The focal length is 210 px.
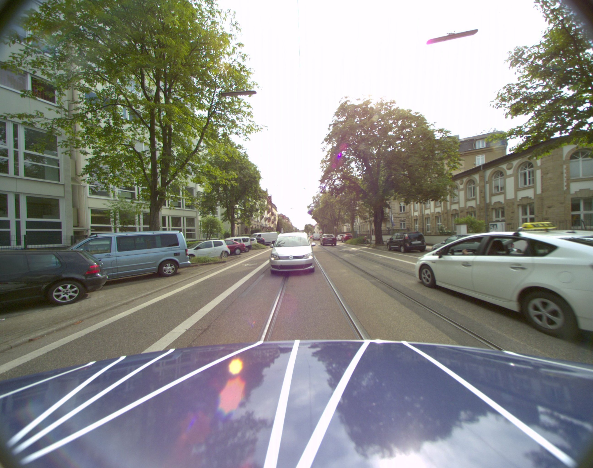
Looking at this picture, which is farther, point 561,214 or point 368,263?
point 561,214

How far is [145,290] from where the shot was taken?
7100 mm

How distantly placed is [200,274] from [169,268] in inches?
51.4

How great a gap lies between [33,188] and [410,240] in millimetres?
23456

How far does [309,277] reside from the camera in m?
8.08

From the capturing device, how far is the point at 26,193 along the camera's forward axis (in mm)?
11170

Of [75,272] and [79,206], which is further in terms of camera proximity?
[79,206]

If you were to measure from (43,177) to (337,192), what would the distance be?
82.4ft

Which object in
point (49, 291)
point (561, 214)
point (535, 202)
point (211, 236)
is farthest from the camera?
point (211, 236)

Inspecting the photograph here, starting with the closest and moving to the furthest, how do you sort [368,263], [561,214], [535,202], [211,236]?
1. [368,263]
2. [561,214]
3. [535,202]
4. [211,236]

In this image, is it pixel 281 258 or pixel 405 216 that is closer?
pixel 281 258

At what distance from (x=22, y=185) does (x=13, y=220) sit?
1890 millimetres

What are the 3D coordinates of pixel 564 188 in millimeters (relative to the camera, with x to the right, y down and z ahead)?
(19595, -3536, 15322)

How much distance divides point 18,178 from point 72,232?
167 inches

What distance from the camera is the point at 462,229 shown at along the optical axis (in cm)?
1641

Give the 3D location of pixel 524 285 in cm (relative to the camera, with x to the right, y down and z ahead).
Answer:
(345, 75, 317)

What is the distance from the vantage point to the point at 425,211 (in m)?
31.5

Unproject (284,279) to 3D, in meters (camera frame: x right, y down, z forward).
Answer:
(-0.52, 1.64, 7.88)

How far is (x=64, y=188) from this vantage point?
489 inches

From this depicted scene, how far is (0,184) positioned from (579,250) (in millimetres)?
20390

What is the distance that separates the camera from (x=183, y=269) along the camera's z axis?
9199 millimetres

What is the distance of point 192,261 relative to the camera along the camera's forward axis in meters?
12.5

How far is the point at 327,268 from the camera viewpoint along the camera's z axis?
10.0 m
